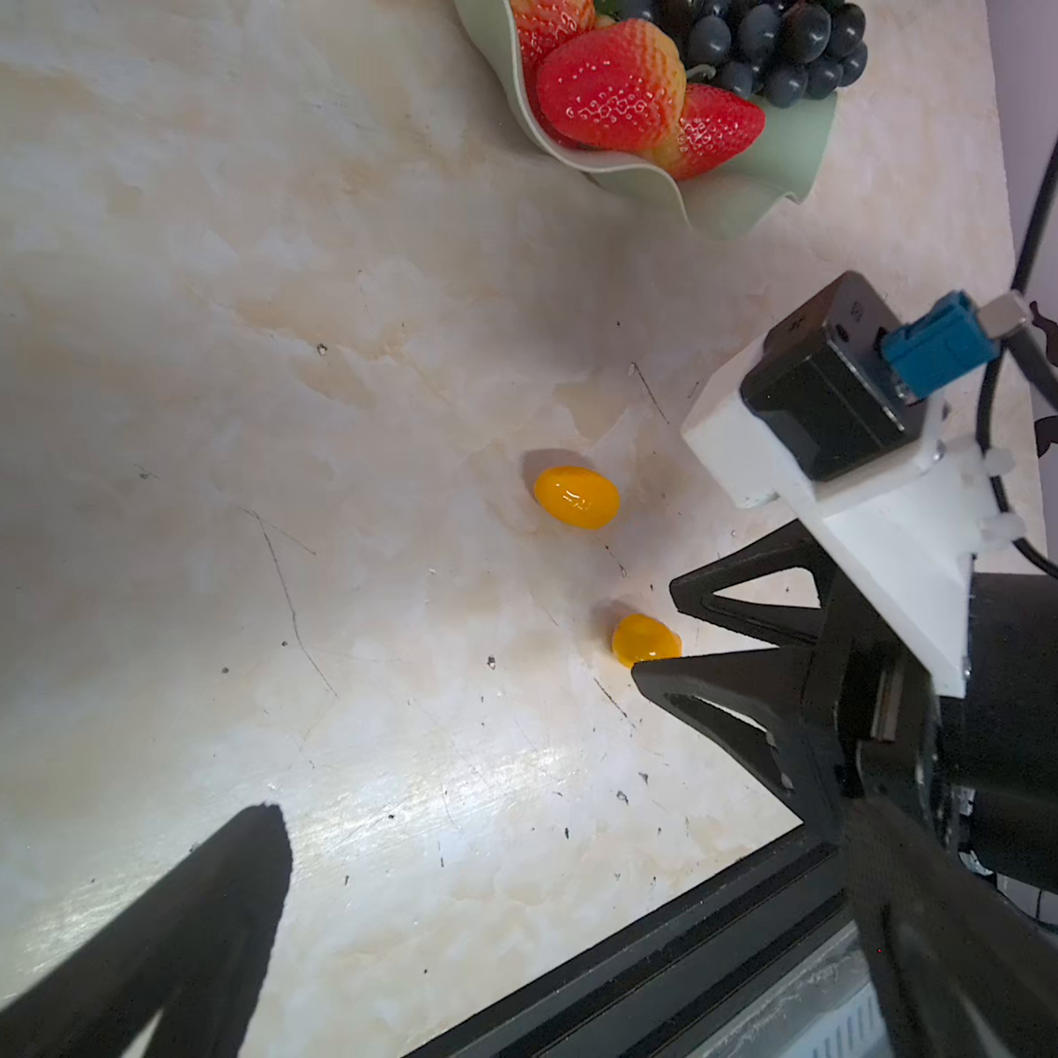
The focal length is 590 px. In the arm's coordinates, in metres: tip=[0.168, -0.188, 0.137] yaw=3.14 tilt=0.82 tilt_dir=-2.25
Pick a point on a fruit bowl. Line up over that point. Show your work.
Fruit bowl: pixel (778, 167)
Going straight down, the gripper lands at: (342, 712)
Error right in the image ~ 0.173 m
Error up in the image ~ 0.221 m
Image right, in the arm's axes = (cos(yaw), sin(yaw)) = (cos(3.14), sin(3.14)) = (-1.000, 0.002)
Image up, in the arm's axes = (-sin(yaw), cos(yaw)) = (-0.002, -1.000)
Move = error right * image right + error up * image up = 0.173 * (-1.000, 0.002) + 0.221 * (-0.002, -1.000) = (-0.173, -0.221) m
Goal = tip + move = (0.168, -0.188) + (-0.173, -0.221) = (-0.005, -0.409) m
Distance to move = sqrt((-0.173)**2 + (-0.221)**2) = 0.281 m
Lined up before the move (within 0.02 m)? 0.281 >= 0.02, so no
